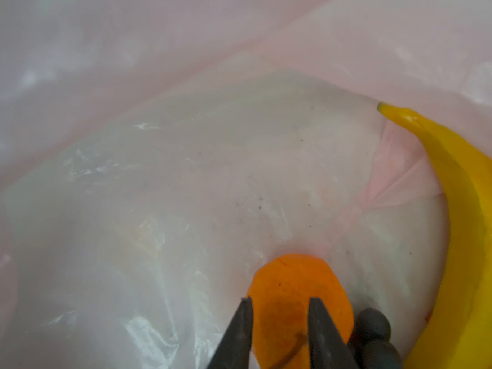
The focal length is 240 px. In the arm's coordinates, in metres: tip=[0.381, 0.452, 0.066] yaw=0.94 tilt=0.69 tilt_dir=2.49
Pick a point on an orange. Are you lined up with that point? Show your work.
Orange: pixel (298, 277)
Going straight down, the gripper lands at: (277, 302)
Offset right in the picture ≈ 0.010 m
Offset up in the picture ≈ 0.010 m
Picture right, in the arm's axes = (cos(yaw), sin(yaw)) = (cos(0.94), sin(0.94)) = (0.590, 0.808)
Picture up, in the arm's axes = (-sin(yaw), cos(yaw)) = (-0.808, 0.590)
Move = offset right × picture right + offset up × picture up = 0.010 × (0.590, 0.808) + 0.010 × (-0.808, 0.590) = (-0.002, 0.014) m
Goal = tip + move = (0.381, 0.452) + (-0.002, 0.014) = (0.379, 0.466) m
Distance to move = √((-0.002)² + 0.014²) = 0.014 m
Lined up (within 0.02 m)? 0.014 < 0.02, so yes
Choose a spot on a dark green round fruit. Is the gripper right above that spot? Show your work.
Dark green round fruit: pixel (382, 363)
Going straight down, the gripper lands at: (277, 302)
Offset right in the picture ≈ 0.050 m
Offset up in the picture ≈ -0.028 m
Picture right, in the arm's axes = (cos(yaw), sin(yaw)) = (cos(0.94), sin(0.94)) = (0.590, 0.808)
Picture up, in the arm's axes = (-sin(yaw), cos(yaw)) = (-0.808, 0.590)
Move = offset right × picture right + offset up × picture up = 0.050 × (0.590, 0.808) + (-0.028) × (-0.808, 0.590) = (0.052, 0.024) m
Goal = tip + move = (0.381, 0.452) + (0.052, 0.024) = (0.433, 0.476) m
Distance to move = √(0.052² + 0.024²) = 0.057 m
Lined up (within 0.02 m)? 0.057 ≥ 0.02, so no
